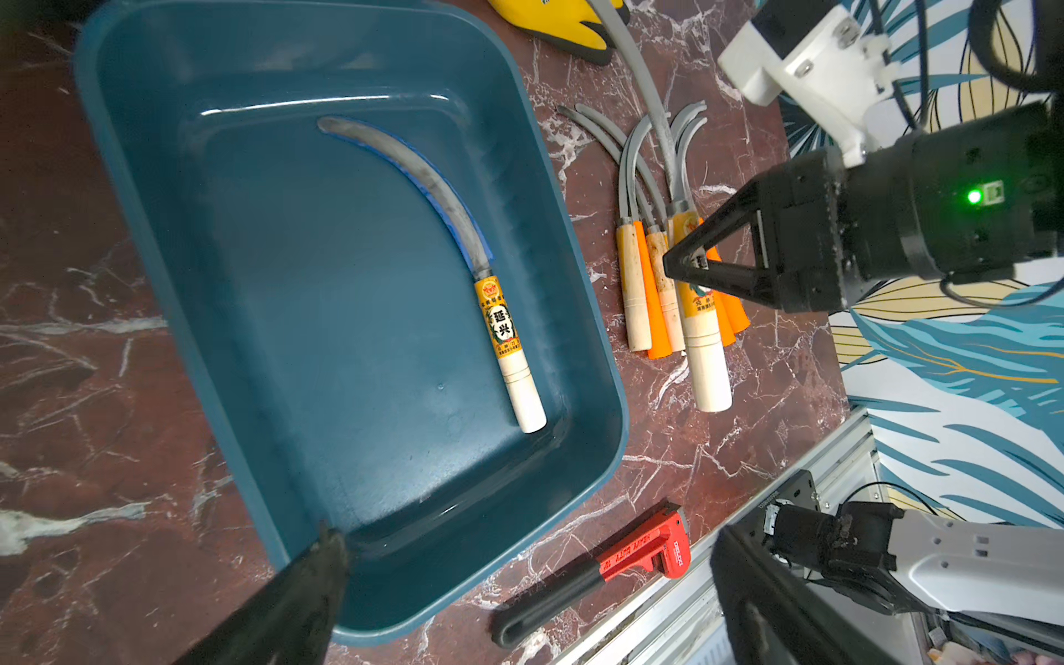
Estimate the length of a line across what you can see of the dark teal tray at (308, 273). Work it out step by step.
Actual size ~ 24.8 cm
Opposite edges: (179, 348), (563, 204)
Apparent size = sqrt((563 - 179)**2 + (348 - 204)**2) = 410 px
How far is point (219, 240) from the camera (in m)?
0.243
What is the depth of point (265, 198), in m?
0.258
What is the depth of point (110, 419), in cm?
21.7
